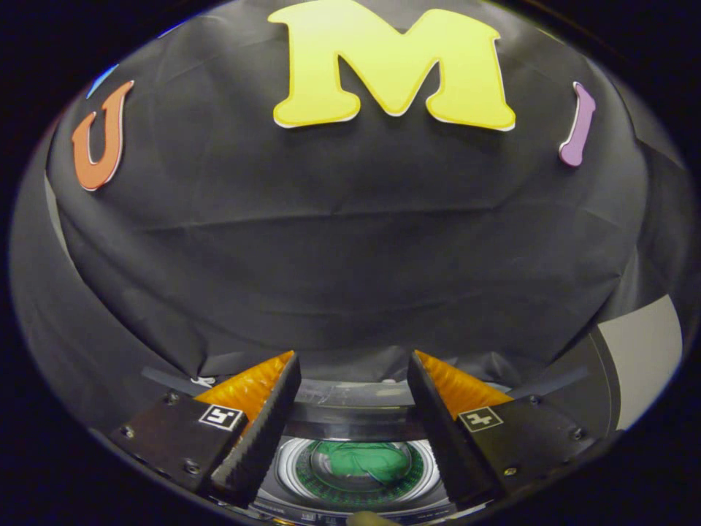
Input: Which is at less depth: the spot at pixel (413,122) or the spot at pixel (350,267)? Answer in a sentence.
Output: The nearer one is the spot at pixel (413,122).
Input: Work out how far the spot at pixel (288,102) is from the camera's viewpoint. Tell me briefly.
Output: Close to 25 cm.
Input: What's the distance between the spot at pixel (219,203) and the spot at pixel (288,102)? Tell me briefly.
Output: Looks like 24 cm.
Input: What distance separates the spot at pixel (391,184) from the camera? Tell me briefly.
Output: Close to 36 cm.
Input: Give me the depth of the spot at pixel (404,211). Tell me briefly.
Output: 40 cm or so.
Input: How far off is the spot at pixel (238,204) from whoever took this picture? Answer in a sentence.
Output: That's 38 cm.
